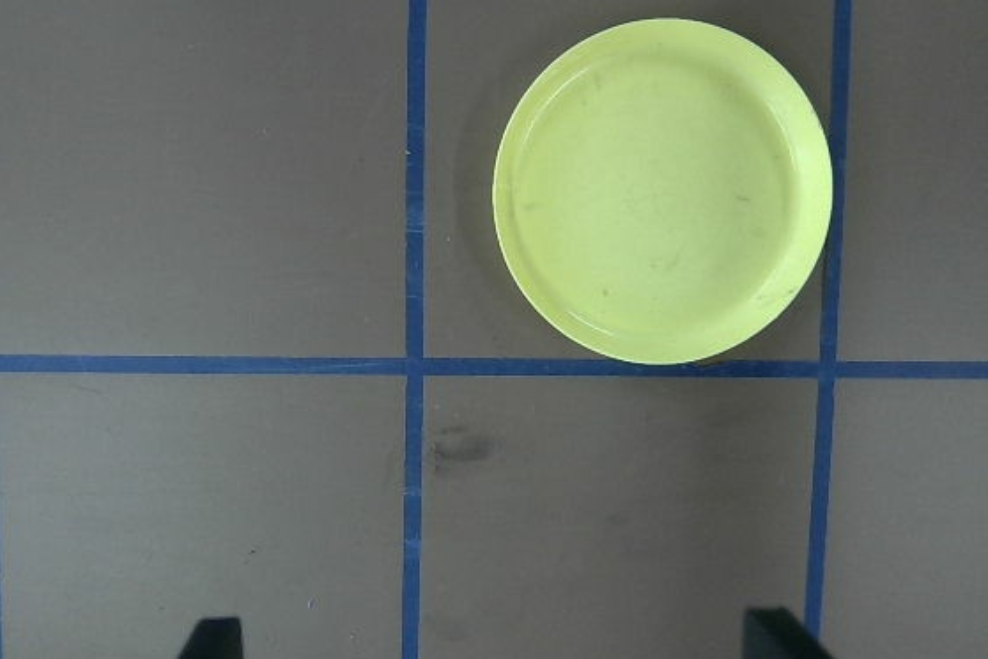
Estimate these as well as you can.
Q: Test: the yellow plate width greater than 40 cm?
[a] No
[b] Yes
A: [a] No
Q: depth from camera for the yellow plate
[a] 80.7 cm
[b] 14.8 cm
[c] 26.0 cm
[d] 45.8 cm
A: [d] 45.8 cm
